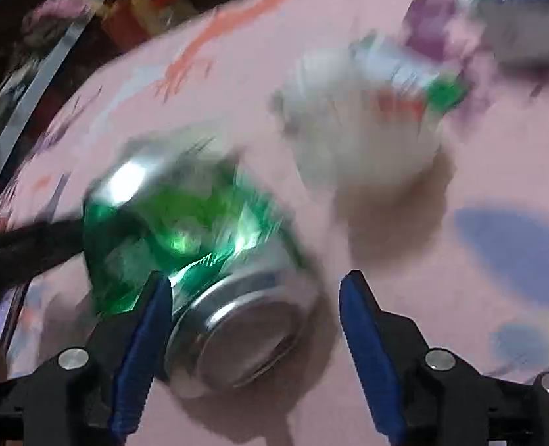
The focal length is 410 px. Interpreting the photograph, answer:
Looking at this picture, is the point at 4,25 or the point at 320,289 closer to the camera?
the point at 320,289

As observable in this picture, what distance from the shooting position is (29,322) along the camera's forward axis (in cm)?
29.8

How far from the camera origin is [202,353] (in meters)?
0.127

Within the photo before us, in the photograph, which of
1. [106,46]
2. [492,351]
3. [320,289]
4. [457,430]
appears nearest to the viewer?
[457,430]

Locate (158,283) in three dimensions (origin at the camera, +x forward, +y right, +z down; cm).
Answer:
(11.2, -3.3, 1.7)

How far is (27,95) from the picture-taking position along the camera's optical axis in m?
1.031

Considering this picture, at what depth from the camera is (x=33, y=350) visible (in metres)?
0.273

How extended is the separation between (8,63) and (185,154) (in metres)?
1.406

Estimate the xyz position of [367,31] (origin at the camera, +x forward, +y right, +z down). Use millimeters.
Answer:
(267, 70, -138)

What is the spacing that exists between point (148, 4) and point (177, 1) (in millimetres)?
343

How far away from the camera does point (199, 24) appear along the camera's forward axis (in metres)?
0.488

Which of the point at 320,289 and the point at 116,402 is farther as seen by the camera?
the point at 320,289

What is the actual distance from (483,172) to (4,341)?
15.22 inches

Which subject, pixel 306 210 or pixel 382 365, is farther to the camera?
pixel 306 210

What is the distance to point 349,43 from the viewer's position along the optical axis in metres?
0.269

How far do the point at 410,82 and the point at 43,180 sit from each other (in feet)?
1.461

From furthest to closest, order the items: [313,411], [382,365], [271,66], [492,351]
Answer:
[271,66] > [313,411] > [492,351] > [382,365]

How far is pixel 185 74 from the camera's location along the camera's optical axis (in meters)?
0.396

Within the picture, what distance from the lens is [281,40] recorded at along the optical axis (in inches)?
12.92

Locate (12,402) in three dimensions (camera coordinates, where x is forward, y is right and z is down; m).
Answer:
(0.067, -0.055, 0.040)

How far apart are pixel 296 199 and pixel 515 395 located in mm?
156

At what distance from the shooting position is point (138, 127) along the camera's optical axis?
380 mm

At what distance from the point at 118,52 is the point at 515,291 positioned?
1.702 metres
